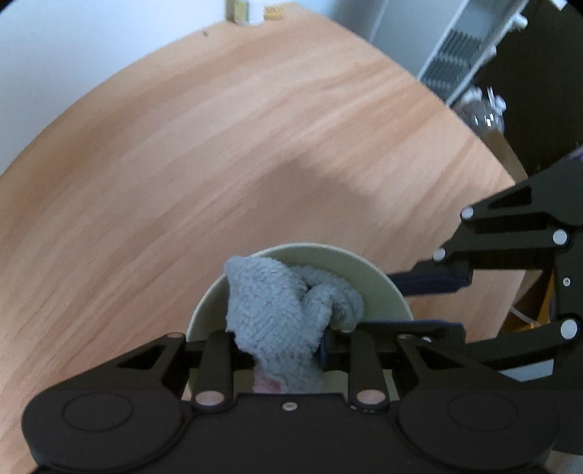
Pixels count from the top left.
Check the photo: how much farther is the surface at (210, 140) than the surface at (339, 304)?
Approx. 0.091 meters
Check the photo: how much farther is the surface at (275, 78) than the surface at (345, 299)?
Approx. 0.117 meters
Check the photo: how much farther is the surface at (211, 61) than the surface at (321, 259)?
Approx. 0.110 meters
What's the distance to the surface at (285, 360) from the camera position?
Approx. 0.090 meters
Q: distance between the surface at (285, 360) and the surface at (345, 299)?
Approx. 0.052 meters
